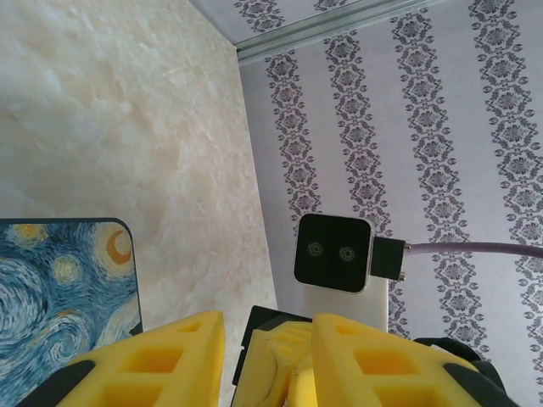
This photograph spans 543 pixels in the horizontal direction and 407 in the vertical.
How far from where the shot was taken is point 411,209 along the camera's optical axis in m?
0.654

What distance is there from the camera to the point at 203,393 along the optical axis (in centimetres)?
6.7

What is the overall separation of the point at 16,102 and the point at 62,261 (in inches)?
5.57

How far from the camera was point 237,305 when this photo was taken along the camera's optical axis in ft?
1.633

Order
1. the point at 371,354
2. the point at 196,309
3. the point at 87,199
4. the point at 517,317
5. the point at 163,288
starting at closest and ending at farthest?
the point at 371,354
the point at 87,199
the point at 163,288
the point at 196,309
the point at 517,317

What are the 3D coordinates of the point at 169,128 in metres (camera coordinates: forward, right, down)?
(0.404, -0.117, -0.094)

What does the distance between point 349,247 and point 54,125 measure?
0.236 meters

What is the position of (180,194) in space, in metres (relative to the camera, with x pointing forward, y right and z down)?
(0.403, -0.103, -0.014)

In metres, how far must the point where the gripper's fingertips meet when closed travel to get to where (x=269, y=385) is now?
0.026

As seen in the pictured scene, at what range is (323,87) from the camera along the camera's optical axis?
2.319 ft

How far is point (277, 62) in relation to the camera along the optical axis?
73.6cm

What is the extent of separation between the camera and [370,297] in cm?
18.1

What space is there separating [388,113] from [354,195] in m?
0.177

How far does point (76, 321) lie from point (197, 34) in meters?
0.482

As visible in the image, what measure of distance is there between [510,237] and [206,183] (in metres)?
0.550

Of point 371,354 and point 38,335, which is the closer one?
point 371,354

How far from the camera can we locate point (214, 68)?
562 mm

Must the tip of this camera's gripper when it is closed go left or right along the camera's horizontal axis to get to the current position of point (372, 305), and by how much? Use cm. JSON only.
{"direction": "right", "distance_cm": 5.7}

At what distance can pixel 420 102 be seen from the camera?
0.646 meters

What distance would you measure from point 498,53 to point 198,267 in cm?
64.5

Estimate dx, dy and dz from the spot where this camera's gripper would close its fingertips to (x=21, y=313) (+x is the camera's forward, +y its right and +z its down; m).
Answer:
(0.045, -0.104, 0.011)

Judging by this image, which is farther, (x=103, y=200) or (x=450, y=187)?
(x=450, y=187)

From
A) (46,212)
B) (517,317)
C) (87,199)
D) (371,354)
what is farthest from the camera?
(517,317)

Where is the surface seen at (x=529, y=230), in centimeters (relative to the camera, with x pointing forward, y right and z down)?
(58.9, 47.2, 4.3)

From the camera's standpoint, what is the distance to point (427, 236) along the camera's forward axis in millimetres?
645

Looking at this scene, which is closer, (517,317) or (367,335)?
(367,335)

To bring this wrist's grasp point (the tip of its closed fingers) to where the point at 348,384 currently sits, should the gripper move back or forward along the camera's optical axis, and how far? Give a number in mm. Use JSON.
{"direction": "back", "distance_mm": 36}
